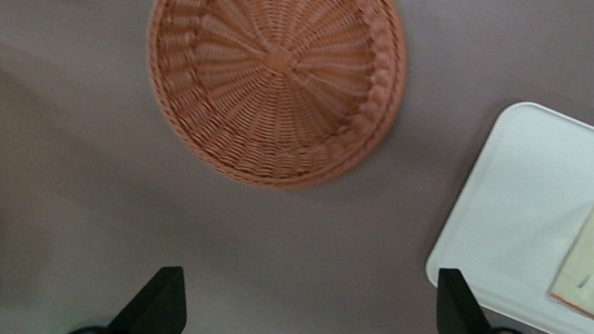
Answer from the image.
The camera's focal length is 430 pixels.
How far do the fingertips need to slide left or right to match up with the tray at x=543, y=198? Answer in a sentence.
I need to move sideways to line up with the tray at x=543, y=198, and the move is 25.5 cm to the right.

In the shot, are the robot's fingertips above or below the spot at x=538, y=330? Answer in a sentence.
The robot's fingertips appear above the spot at x=538, y=330 in the shot.

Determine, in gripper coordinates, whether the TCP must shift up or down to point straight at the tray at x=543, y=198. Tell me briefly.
It's down in the gripper's frame.

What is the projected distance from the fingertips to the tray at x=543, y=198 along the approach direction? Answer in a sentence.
The forward distance from the fingertips along the gripper's pointing direction to the tray at x=543, y=198 is 35.3 cm.

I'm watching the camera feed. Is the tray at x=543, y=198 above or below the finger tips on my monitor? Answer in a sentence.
The tray at x=543, y=198 appears above the finger tips in the shot.

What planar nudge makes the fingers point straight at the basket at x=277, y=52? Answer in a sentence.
To line the gripper up with the basket at x=277, y=52, it should move 6.8 cm to the left and 9.1 cm up.

